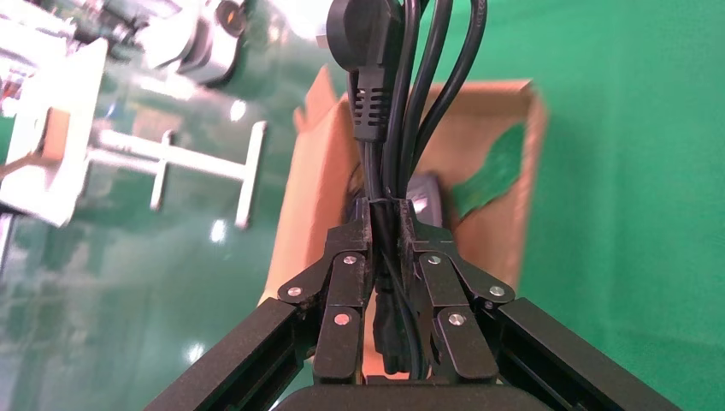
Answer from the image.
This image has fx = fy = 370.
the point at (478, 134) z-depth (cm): 32.7
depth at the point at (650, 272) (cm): 24.6
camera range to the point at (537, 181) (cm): 29.4
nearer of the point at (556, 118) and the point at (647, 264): point at (647, 264)
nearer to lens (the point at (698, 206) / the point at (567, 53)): point at (698, 206)
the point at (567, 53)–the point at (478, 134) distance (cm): 9.0
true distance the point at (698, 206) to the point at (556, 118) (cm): 10.9
